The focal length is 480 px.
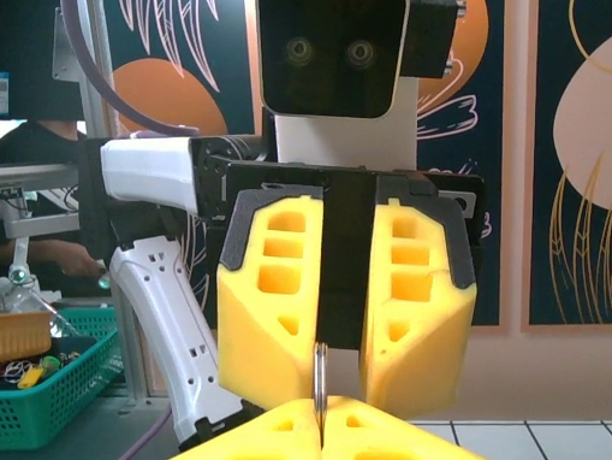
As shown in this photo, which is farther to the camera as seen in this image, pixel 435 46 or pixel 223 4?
pixel 223 4

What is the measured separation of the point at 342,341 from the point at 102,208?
13.86 inches

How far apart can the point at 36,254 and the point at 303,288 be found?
1.494m

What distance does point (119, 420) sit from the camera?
709 mm

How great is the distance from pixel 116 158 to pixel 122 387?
537 millimetres

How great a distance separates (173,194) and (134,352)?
503 millimetres

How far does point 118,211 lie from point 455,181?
1.217 feet

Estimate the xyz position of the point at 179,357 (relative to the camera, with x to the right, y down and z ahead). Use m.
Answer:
(-0.116, 0.117, 0.433)

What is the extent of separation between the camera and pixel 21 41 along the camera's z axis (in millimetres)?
755

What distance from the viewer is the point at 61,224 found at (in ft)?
2.651

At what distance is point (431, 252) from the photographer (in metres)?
0.129

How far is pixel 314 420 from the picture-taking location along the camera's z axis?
78 millimetres

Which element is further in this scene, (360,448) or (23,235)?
(23,235)

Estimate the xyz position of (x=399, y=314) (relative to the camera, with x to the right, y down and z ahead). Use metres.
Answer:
(0.022, 0.020, 0.109)

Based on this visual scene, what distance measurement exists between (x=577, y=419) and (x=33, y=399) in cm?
73.3

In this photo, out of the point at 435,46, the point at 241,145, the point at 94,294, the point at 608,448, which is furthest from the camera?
the point at 94,294

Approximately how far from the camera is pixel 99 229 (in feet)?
1.489

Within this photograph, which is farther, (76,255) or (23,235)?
(76,255)

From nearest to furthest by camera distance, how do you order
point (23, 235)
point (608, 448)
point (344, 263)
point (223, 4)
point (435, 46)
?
point (435, 46)
point (344, 263)
point (608, 448)
point (223, 4)
point (23, 235)

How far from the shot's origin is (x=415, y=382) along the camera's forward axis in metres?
0.103

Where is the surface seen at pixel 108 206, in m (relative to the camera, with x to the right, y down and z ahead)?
(-0.189, -0.022, 0.457)

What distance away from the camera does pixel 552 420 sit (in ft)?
2.089

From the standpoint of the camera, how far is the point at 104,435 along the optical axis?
2.219 feet
